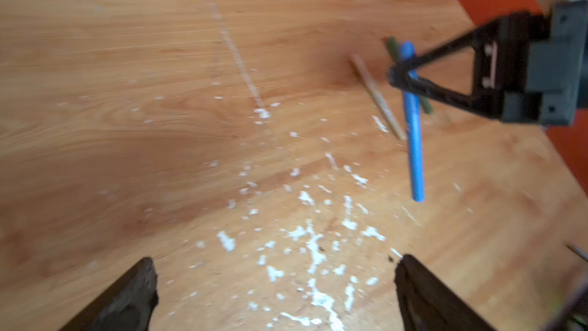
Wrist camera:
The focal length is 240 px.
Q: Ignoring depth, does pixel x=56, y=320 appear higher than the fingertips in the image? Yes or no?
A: No.
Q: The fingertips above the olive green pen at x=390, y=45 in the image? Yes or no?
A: No.
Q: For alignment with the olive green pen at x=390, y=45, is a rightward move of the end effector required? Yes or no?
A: Yes.
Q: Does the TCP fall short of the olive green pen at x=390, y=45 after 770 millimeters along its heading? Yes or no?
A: No.
